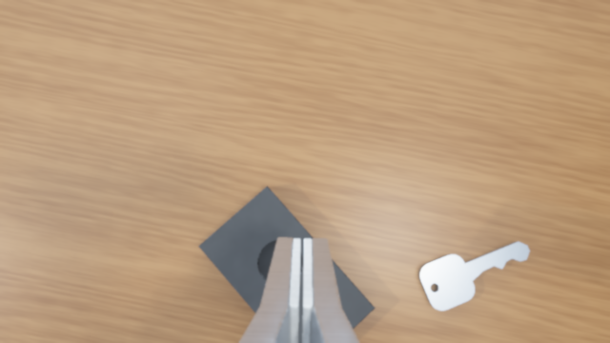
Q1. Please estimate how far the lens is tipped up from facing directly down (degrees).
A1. 7

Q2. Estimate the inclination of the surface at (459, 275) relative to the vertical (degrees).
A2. 90

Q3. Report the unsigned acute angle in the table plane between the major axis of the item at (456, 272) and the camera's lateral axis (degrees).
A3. 21

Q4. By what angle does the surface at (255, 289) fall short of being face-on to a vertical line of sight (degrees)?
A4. 0

